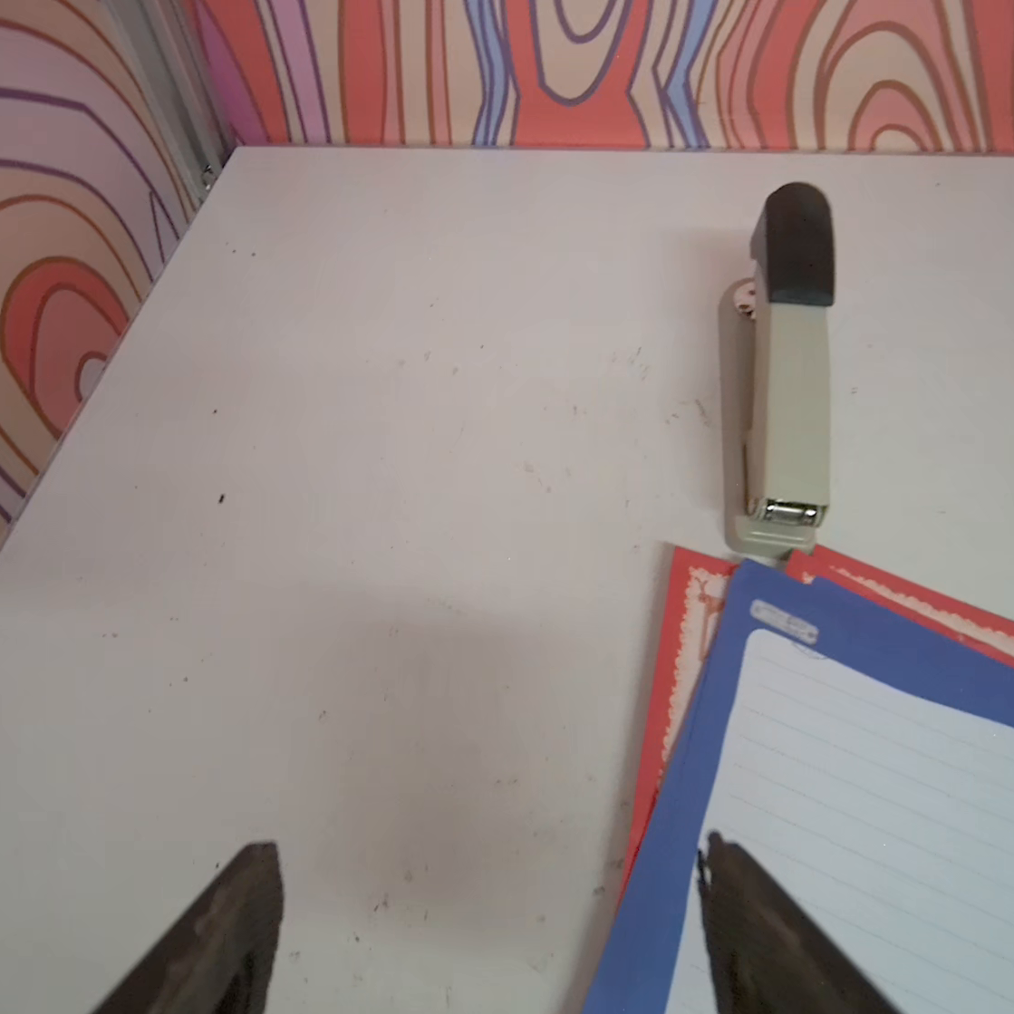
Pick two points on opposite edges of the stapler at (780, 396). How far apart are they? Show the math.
True span ≈ 15.5 cm
Opposite edges: (776, 561), (787, 184)
Span in the image = √((787 - 776)² + (561 - 184)²) = 377 px
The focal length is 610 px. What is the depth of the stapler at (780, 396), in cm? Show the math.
Depth = focal length × true span / span in the image = 610 × 15.5 / 377 = 25.1 cm
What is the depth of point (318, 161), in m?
0.41
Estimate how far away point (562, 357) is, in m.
0.31
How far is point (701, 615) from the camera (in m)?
0.23
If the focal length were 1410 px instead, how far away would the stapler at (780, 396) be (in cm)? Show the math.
Depth = focal length × true span / span in the image = 1410 × 15.5 / 377 = 58.0 cm
